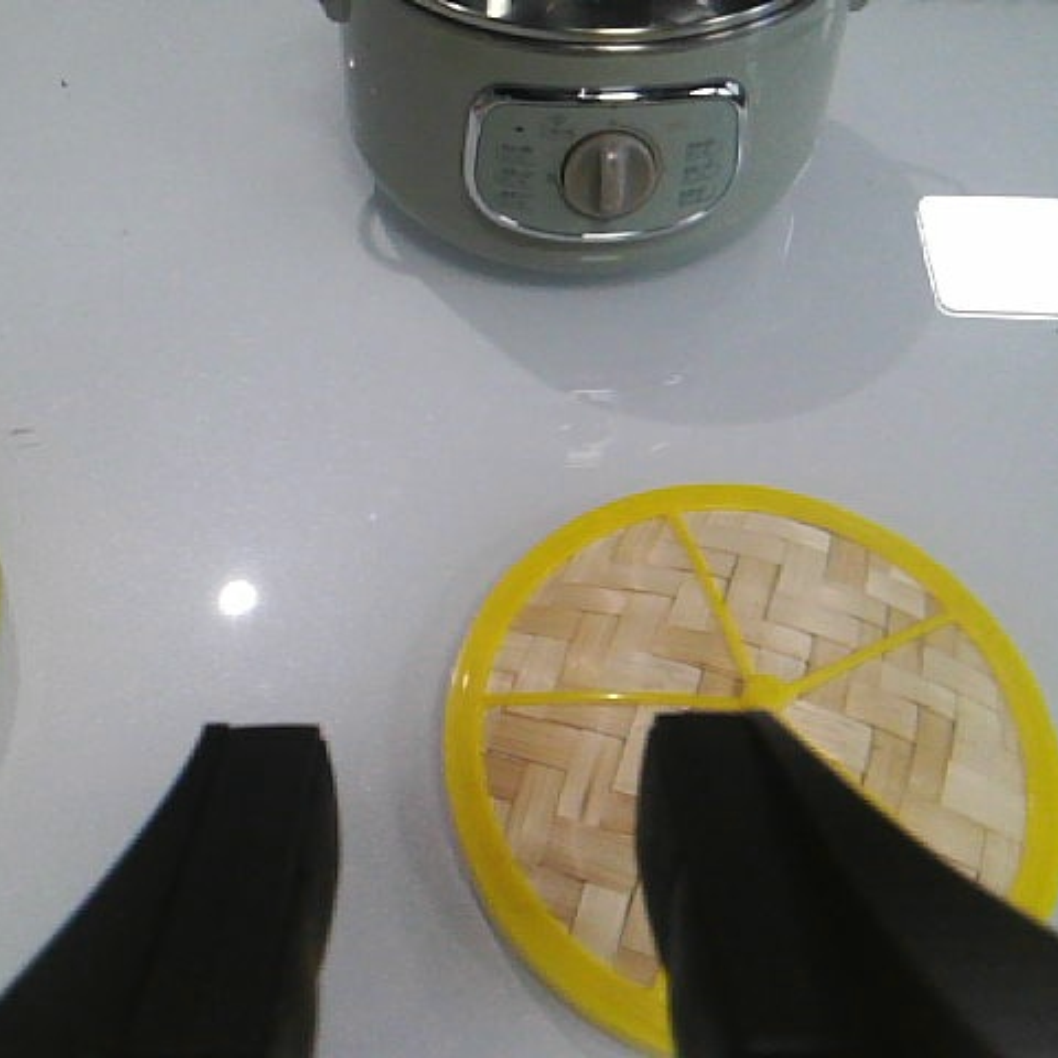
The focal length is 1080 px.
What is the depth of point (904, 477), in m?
0.484
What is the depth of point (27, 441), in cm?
50.0
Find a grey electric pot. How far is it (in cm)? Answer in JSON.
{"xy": [591, 137], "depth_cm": 45.5}
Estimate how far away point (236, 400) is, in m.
0.513
